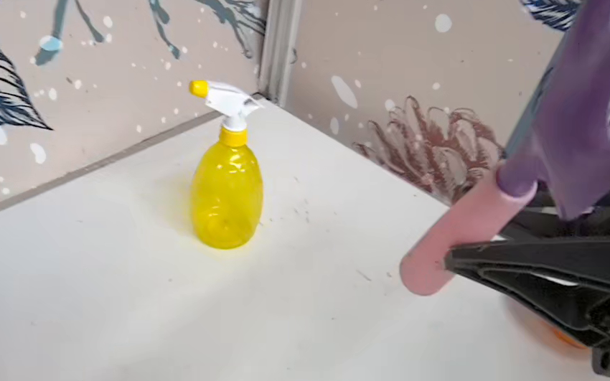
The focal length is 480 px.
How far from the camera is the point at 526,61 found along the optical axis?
0.71 meters

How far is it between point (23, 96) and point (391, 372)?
1.789 feet

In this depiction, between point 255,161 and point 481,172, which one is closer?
point 255,161

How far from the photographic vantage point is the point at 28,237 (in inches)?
21.22

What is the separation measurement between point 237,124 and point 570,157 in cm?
40.8

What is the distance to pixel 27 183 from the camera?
636 mm

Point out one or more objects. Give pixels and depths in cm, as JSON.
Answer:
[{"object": "yellow plastic spray bottle", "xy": [223, 196], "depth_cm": 54.9}]

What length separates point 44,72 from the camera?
617 millimetres

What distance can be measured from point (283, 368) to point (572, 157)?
384mm

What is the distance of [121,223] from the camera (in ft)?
1.93

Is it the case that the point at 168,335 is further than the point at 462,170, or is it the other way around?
the point at 462,170

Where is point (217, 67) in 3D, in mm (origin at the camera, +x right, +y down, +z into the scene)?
(-159, -197, 875)

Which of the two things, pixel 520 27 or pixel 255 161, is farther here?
pixel 520 27

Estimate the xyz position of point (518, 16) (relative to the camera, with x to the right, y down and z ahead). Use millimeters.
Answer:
(272, -206, 696)

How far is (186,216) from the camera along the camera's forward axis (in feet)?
2.05

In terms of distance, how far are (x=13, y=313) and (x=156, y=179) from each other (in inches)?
10.46

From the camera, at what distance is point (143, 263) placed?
0.54m

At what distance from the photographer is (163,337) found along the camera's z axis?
473 mm
